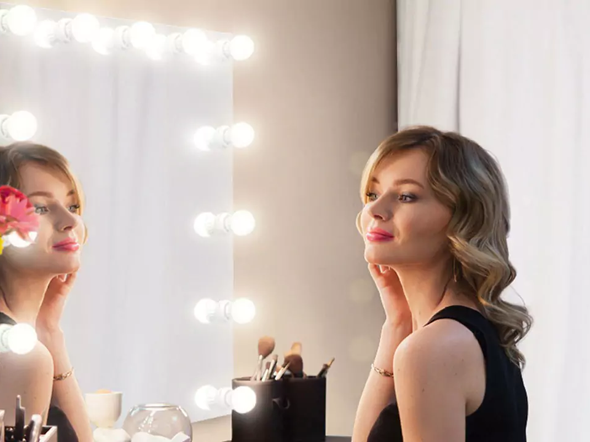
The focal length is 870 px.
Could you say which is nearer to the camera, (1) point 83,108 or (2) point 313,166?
(1) point 83,108

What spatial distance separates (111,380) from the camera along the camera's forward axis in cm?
163

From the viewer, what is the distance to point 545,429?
188cm

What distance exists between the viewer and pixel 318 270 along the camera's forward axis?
2054 mm

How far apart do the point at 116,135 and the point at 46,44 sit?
211mm

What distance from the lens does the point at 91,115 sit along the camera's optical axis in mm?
1608

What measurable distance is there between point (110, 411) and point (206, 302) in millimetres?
304

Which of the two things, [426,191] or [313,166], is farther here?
[313,166]

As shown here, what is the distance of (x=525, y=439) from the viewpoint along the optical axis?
1.43m

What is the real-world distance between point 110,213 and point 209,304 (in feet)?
0.97

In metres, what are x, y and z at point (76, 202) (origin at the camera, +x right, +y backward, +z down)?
(-0.39, -1.56, -0.03)

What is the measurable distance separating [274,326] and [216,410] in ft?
0.84

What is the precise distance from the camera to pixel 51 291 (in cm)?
153

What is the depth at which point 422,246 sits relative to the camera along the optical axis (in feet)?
5.27

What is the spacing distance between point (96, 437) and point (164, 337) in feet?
0.80

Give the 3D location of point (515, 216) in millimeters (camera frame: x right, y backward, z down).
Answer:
(494, -1943, -10)

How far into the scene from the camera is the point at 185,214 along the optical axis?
5.81 ft

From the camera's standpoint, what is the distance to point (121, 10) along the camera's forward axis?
1689 millimetres

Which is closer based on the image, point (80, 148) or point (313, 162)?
point (80, 148)

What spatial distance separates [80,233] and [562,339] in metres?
1.01

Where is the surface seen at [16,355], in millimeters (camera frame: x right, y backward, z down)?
(-457, -1444, 220)
